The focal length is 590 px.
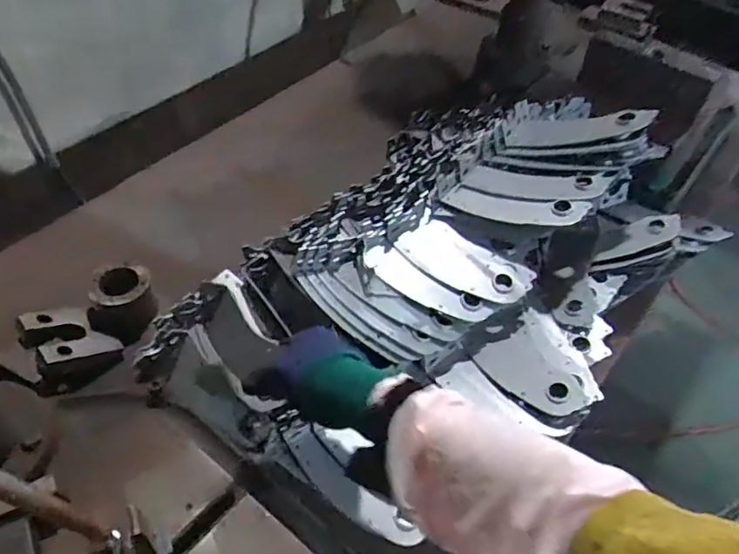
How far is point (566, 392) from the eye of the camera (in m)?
0.67

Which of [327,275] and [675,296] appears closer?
[327,275]

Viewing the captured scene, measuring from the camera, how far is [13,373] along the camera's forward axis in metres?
0.71

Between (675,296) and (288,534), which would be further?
(675,296)

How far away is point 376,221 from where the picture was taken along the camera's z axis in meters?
0.76

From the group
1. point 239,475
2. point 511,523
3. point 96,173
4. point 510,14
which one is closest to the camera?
point 511,523

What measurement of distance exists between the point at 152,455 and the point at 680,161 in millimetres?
925

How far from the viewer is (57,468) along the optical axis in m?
0.61

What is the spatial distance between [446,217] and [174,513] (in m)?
0.47

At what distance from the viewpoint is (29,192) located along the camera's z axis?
3.968 feet

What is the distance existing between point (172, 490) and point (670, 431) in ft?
5.37

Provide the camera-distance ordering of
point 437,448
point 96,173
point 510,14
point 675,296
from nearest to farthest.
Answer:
1. point 437,448
2. point 510,14
3. point 96,173
4. point 675,296

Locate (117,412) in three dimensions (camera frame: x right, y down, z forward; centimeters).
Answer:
(-28.2, 15.2, 66.6)

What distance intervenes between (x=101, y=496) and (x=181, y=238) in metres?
0.50

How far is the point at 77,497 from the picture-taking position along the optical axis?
0.59 meters

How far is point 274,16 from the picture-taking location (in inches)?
62.65

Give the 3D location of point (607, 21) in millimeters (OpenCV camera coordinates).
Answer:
(549, -589, 1371)

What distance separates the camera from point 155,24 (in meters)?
1.34

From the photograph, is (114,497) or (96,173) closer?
(114,497)

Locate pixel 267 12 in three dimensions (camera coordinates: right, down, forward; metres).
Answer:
(-0.268, -0.699, 1.572)

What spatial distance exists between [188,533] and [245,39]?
4.332ft

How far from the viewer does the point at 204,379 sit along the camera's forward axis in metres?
0.73

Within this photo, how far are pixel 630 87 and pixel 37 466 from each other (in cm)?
111.3
